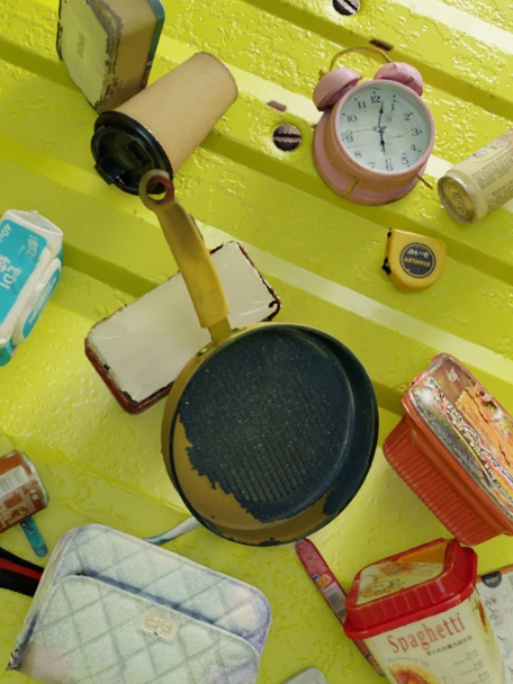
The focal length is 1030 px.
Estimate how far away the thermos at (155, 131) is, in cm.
97.6
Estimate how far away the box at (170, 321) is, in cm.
92.0
